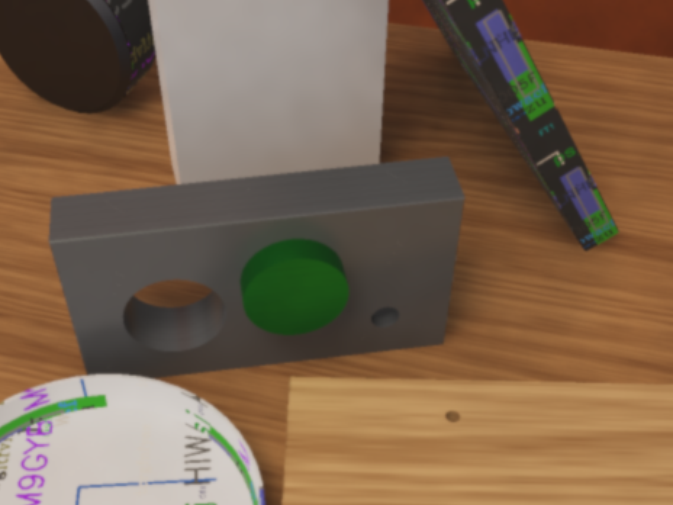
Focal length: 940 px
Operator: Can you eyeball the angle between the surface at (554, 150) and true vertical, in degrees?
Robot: 0
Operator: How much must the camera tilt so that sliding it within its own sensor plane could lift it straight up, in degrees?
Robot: 43
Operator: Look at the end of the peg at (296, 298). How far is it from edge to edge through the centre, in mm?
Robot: 38
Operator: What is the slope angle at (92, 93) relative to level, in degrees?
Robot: 90
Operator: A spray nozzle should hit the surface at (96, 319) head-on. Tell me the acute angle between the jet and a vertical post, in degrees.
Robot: 90
